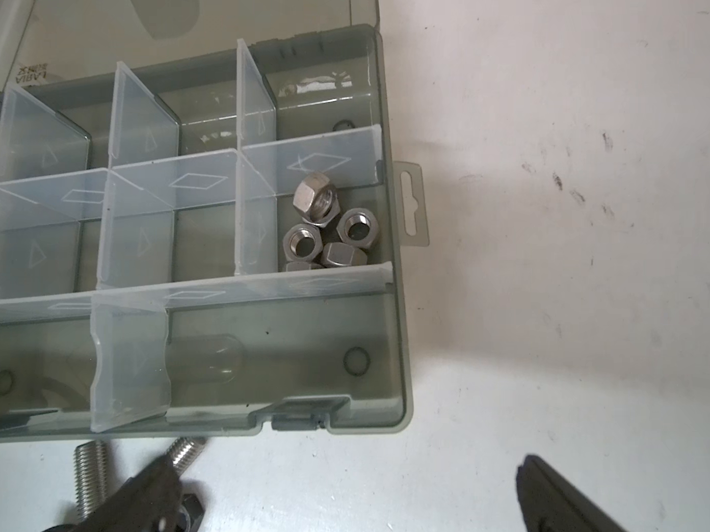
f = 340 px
With the translucent grey plastic organizer case near x=93, y=299 as the goal, is the required motion of the silver nut near x=358, y=230 to the left or to the right in the image?
Options: left | right
Answer:
left
Down or up in the image: which way moves the gripper away from the silver nut near x=358, y=230?
Options: down | up
Answer:
down
